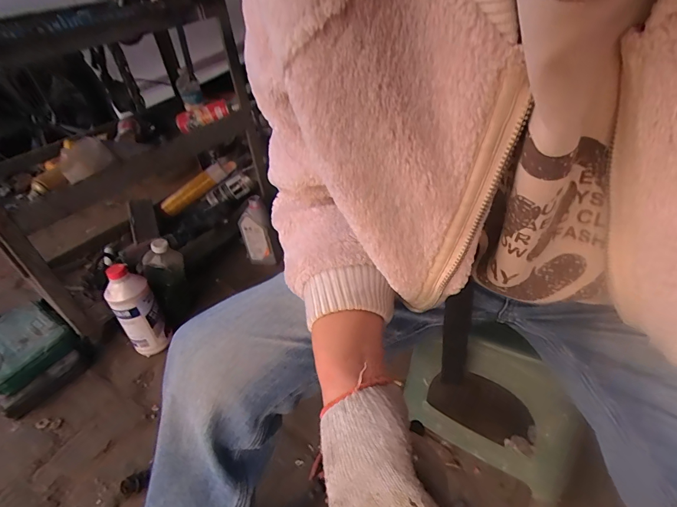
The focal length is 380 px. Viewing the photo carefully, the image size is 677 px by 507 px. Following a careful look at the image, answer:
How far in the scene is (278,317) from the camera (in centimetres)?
42.4

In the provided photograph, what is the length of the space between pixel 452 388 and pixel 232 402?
51.0 cm

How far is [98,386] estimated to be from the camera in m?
0.871

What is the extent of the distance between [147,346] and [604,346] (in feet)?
3.029

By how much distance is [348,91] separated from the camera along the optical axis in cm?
21.0

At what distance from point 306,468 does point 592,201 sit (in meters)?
0.685

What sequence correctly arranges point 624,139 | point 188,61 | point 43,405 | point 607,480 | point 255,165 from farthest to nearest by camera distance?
point 255,165
point 188,61
point 43,405
point 607,480
point 624,139

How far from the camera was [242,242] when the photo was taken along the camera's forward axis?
114.7 centimetres

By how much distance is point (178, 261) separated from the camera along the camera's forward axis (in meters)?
0.957

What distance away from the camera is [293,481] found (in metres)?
0.704

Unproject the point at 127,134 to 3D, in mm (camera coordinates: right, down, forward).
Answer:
(-610, -345, 1099)

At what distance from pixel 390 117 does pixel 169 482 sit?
1.534 feet

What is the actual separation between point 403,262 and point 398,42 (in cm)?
14.4

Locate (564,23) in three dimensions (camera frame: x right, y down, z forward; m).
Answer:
(0.089, -0.090, 0.149)

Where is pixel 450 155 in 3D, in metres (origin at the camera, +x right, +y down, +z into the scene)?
(0.068, -0.059, 0.229)

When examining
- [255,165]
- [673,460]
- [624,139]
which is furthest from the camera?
[255,165]

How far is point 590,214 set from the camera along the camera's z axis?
259 millimetres

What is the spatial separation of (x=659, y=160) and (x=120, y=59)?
1.631m

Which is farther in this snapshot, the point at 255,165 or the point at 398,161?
the point at 255,165

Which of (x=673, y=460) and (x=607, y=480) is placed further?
(x=607, y=480)

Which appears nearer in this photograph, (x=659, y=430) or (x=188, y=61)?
(x=659, y=430)

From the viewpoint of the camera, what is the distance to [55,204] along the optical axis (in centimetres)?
76.3

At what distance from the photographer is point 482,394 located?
2.522ft
